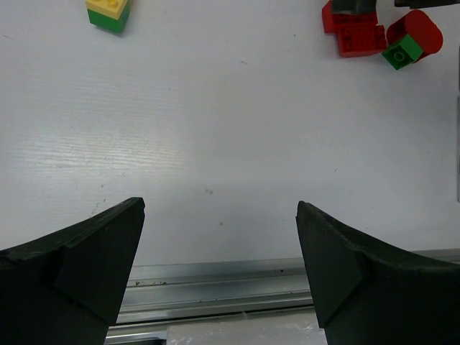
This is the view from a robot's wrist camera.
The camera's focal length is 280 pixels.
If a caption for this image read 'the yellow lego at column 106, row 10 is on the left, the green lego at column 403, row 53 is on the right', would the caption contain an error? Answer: no
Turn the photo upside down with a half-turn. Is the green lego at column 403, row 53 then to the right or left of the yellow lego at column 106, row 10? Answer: left
